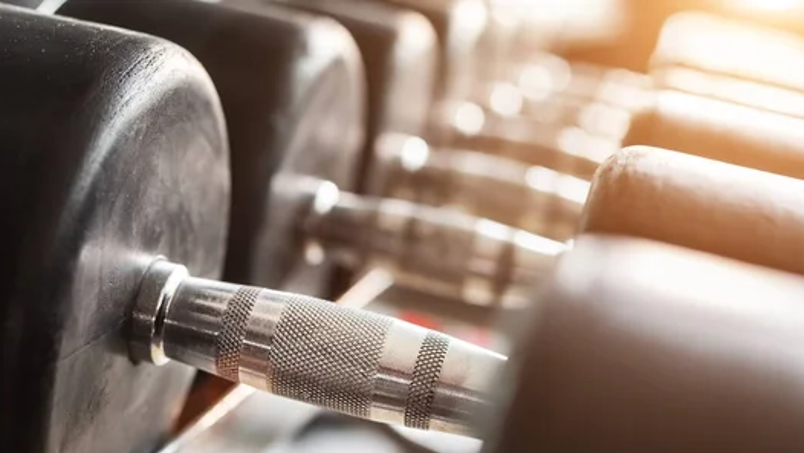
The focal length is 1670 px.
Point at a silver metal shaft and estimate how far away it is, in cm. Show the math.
Location: (314, 352)
Endpoints: (136, 306), (488, 395)
Size in the image = sqrt((488 - 136)^2 + (395 - 306)^2) = 363 px
Actual size ≈ 11.5 cm
Distance = focal length * actual size / size in the image = 1670 * 11.5 / 363 = 52.9 cm
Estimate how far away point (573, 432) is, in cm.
37.9
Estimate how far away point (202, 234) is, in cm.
59.1
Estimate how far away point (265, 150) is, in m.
0.650
